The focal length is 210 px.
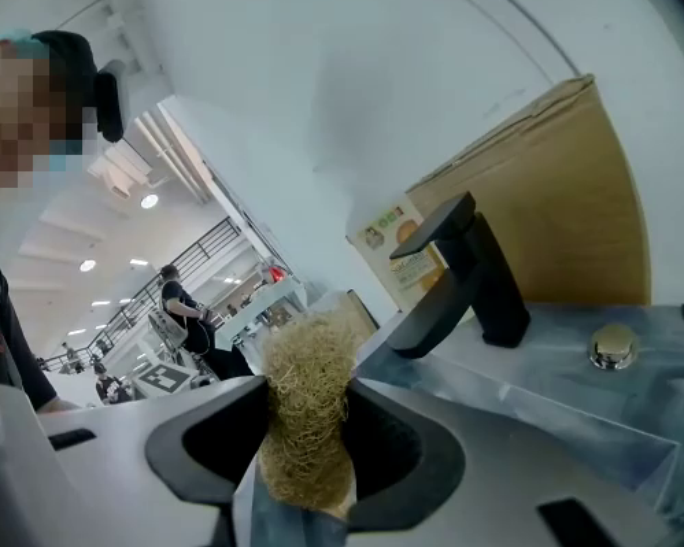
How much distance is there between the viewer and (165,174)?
3.725 metres

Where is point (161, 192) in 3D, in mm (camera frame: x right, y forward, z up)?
(-4586, 3946, 2188)

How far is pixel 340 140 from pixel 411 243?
0.329 metres

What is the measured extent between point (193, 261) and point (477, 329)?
6622mm

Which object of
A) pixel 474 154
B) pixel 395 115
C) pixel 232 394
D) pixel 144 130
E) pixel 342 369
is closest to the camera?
pixel 232 394

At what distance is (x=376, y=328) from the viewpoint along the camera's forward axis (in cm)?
109.0

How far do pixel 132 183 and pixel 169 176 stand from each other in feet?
3.118

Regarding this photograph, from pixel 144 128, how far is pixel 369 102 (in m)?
4.886

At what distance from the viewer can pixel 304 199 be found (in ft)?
2.375

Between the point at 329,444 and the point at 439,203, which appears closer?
the point at 329,444

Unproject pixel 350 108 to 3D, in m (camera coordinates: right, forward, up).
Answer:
(0.023, 0.309, 0.285)

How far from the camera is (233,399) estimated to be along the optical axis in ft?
0.204

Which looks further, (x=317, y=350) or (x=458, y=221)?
(x=458, y=221)

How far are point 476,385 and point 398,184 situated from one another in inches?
13.18

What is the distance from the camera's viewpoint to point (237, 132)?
2.348 ft

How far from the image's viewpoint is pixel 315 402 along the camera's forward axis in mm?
79

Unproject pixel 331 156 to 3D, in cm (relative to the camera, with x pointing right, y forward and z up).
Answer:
(-1.9, 44.6, 27.0)

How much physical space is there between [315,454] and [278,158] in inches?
30.24

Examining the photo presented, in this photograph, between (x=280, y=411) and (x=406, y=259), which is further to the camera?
(x=406, y=259)

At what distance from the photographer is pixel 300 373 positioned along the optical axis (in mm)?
84

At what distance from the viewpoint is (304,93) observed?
348 millimetres

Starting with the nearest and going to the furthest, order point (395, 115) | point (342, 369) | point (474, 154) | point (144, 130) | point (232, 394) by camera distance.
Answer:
point (232, 394)
point (342, 369)
point (474, 154)
point (395, 115)
point (144, 130)

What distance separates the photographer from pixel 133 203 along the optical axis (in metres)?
3.507
